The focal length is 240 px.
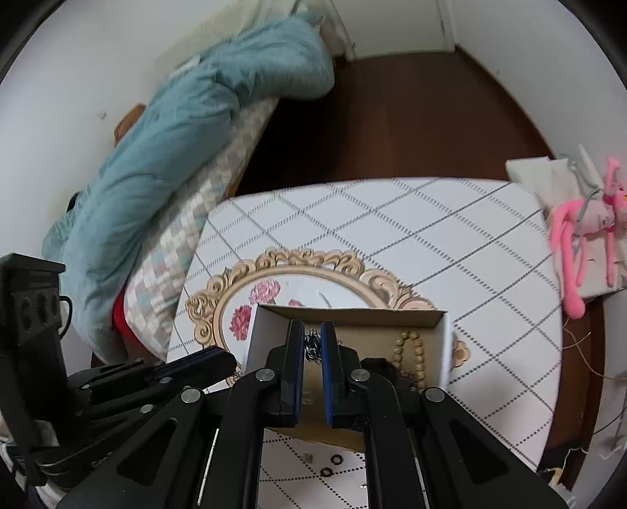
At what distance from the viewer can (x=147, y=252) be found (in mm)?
430

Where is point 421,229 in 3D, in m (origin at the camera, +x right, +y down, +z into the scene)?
(0.135, -0.045, 0.273)

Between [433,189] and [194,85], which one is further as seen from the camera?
[194,85]

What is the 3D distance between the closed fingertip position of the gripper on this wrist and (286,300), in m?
0.183

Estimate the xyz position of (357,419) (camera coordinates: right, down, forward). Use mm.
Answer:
(15, 50, 66)

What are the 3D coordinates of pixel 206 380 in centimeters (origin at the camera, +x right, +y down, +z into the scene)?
(-6.6, 7.2, 12.9)

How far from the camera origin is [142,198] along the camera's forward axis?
0.385 m

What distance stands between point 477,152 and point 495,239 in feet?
2.760

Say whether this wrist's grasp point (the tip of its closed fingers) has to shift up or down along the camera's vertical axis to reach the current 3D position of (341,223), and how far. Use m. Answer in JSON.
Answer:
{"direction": "up", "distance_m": 0.094}

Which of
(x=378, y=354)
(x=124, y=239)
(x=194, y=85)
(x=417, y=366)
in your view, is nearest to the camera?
(x=417, y=366)

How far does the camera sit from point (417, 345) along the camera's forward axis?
22.0cm

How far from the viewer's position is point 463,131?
2.681ft

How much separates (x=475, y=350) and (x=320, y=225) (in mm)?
253

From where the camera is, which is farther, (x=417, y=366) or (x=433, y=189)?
(x=433, y=189)

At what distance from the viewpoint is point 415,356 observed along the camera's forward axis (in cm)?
22.0

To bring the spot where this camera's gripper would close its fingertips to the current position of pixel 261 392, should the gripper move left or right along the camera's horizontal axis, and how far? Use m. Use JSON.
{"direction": "left", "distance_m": 0.018}

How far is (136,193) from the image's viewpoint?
376mm

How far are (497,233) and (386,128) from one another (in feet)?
3.228

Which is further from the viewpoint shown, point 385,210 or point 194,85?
point 194,85

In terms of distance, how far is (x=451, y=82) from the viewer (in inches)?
37.90

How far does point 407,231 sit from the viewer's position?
28.0cm

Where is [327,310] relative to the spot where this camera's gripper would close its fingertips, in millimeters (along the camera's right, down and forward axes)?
(12, 3, 81)

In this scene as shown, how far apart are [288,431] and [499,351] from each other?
22.5 centimetres

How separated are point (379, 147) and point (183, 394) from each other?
1113mm

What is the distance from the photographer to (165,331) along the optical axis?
396 millimetres

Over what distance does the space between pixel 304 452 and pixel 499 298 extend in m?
0.281

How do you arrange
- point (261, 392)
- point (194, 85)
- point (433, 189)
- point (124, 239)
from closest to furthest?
1. point (261, 392)
2. point (433, 189)
3. point (124, 239)
4. point (194, 85)
